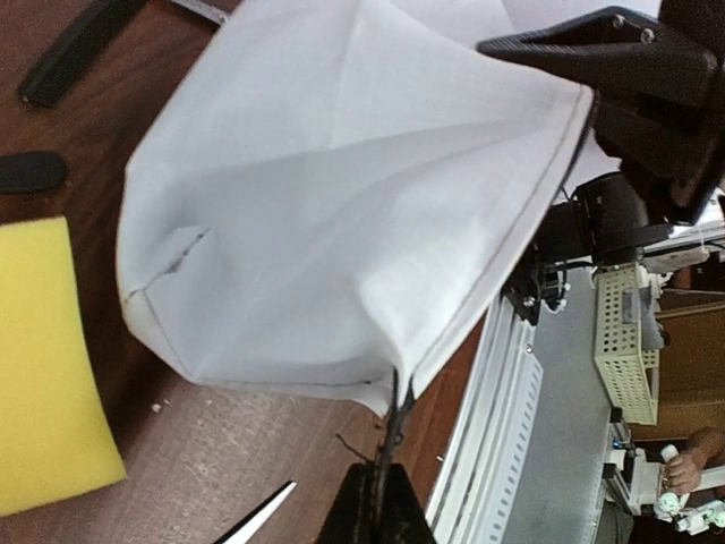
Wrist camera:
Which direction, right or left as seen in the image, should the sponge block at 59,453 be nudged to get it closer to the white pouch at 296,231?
right

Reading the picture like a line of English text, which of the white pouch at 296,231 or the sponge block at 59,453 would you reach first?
the sponge block

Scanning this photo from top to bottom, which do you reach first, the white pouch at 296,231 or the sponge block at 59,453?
the white pouch

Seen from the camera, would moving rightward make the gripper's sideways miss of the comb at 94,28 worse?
yes

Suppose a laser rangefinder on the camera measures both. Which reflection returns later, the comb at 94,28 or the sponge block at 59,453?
the comb

